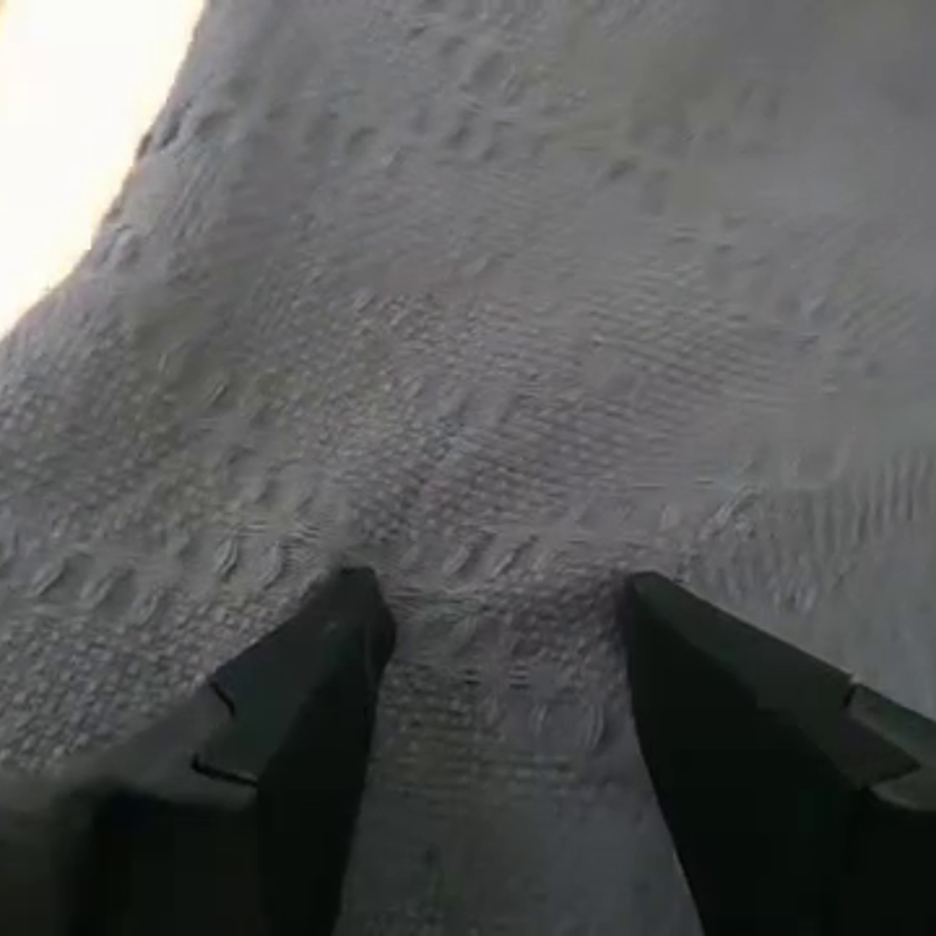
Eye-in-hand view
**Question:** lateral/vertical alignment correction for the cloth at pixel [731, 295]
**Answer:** Right by 0.036 m / up by 0.038 m

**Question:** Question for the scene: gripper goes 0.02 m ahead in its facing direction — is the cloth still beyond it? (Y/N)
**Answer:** Y

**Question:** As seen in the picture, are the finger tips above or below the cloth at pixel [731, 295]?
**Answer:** Below

